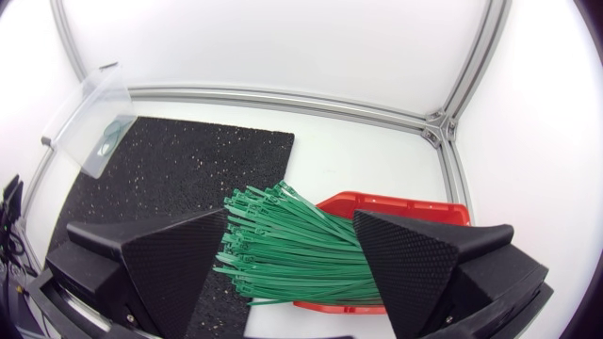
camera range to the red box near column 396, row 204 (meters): 0.241
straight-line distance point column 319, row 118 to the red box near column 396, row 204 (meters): 0.314
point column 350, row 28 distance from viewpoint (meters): 0.362
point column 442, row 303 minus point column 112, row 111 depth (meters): -0.362
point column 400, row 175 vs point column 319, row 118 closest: point column 400, row 175
